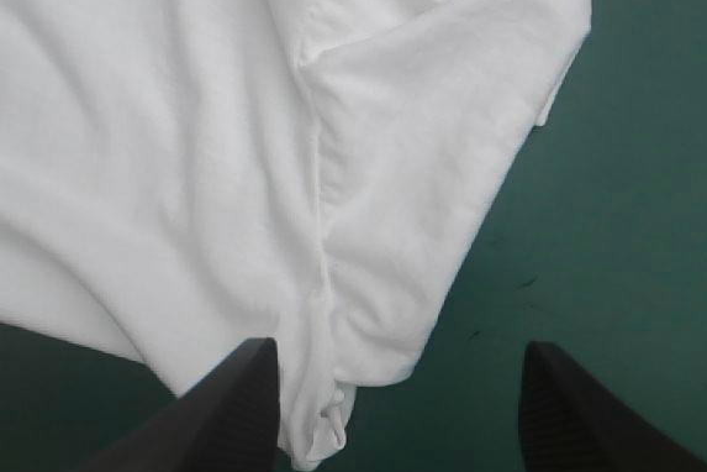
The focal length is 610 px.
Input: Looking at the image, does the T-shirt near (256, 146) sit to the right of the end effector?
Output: no
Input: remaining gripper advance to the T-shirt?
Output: 14.7 cm
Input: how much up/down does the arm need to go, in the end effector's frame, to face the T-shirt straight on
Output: 1.3 cm up
